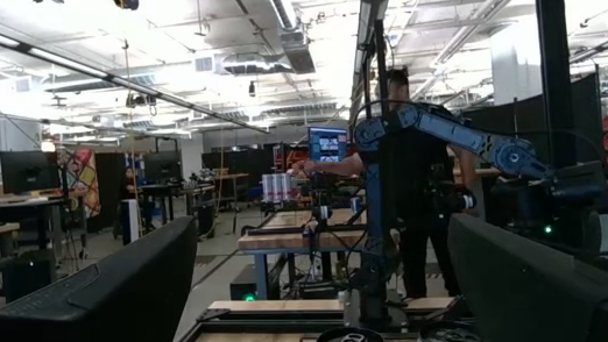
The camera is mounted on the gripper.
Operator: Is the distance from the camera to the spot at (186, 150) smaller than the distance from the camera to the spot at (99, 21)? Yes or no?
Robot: No.
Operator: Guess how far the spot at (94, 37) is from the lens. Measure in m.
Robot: The spot at (94, 37) sits about 4.20 m away.
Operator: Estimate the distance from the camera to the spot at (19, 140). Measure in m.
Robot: Around 4.83 m.
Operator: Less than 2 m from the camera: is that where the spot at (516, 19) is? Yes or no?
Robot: No.
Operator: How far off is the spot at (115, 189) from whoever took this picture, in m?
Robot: 4.59 m.
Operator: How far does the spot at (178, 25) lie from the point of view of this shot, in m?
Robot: The camera is 4.16 m from the spot at (178, 25).
